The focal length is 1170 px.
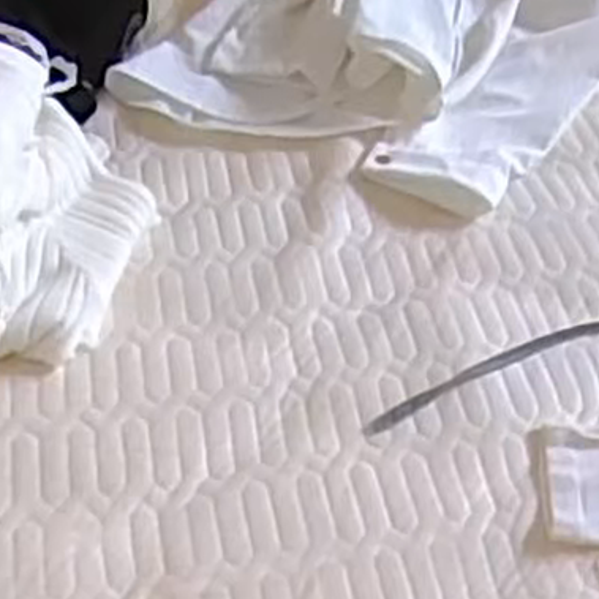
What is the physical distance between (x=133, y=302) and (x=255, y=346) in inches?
3.65

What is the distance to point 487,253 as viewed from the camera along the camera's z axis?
34.70 inches

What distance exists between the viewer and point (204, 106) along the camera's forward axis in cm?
97.9

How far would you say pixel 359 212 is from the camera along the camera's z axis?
0.901 metres

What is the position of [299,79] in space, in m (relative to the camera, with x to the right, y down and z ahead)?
(0.000, -0.183, 0.988)

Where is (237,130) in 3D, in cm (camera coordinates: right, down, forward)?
(-5.0, -13.8, 96.8)

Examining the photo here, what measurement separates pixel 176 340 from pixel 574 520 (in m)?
0.288

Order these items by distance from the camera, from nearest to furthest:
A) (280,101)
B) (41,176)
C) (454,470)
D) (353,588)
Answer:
(353,588)
(454,470)
(41,176)
(280,101)

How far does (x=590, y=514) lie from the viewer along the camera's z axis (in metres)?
0.708

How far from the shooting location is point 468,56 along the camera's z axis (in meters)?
1.026

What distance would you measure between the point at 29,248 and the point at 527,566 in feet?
1.267

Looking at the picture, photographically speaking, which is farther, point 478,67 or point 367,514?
point 478,67

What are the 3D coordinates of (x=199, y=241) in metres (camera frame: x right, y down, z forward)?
(-0.074, -0.043, 0.872)

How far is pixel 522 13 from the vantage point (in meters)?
1.084

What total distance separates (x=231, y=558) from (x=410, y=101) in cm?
45.1

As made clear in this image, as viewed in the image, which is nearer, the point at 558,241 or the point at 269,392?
the point at 269,392

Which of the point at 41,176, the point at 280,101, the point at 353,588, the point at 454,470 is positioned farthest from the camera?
the point at 280,101

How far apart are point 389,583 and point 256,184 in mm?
368

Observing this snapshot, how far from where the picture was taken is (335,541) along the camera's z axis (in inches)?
27.17

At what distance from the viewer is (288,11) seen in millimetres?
1032

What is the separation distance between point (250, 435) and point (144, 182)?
0.854 ft

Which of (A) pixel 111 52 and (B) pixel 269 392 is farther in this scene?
(A) pixel 111 52

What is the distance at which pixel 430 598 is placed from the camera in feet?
2.200
